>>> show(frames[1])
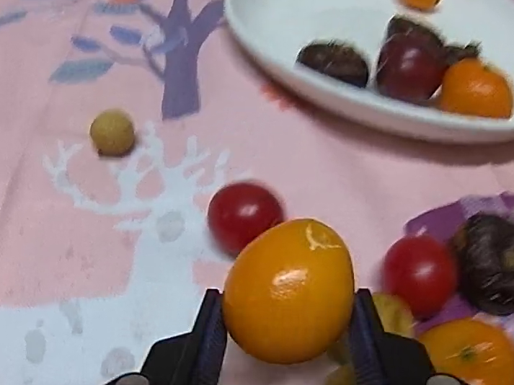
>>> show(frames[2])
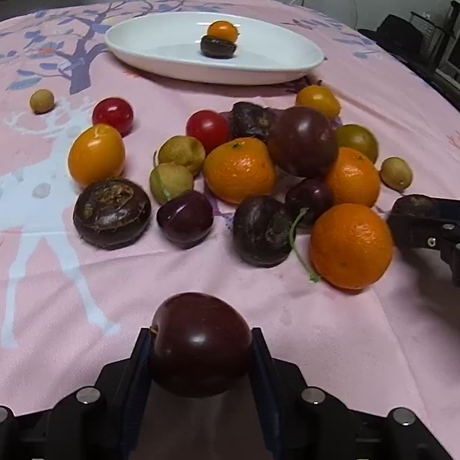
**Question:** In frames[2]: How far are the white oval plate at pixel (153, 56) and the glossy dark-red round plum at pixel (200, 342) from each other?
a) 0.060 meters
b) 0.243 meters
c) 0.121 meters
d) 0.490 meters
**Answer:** b) 0.243 meters

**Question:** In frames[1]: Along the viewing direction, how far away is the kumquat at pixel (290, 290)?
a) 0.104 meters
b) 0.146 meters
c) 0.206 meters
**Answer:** a) 0.104 meters

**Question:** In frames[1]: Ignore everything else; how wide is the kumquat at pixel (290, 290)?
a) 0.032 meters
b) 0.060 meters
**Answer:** a) 0.032 meters

